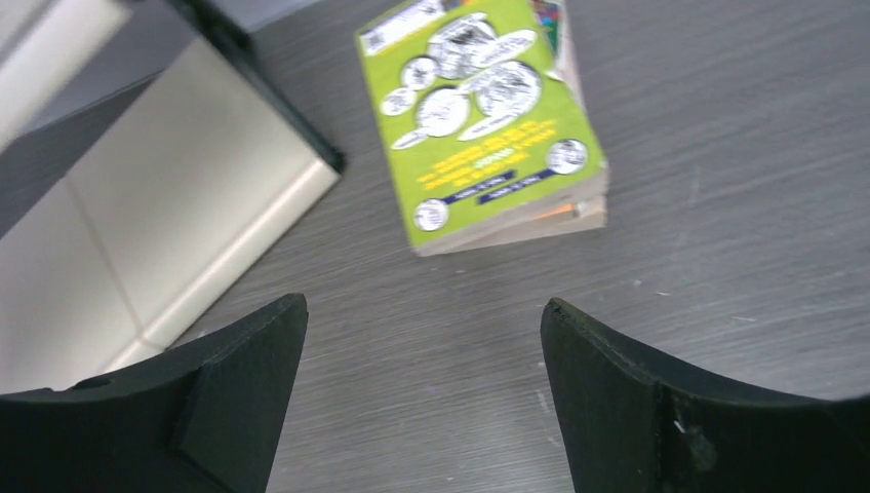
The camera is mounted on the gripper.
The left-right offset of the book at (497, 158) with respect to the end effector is 1.8 inches to the right.
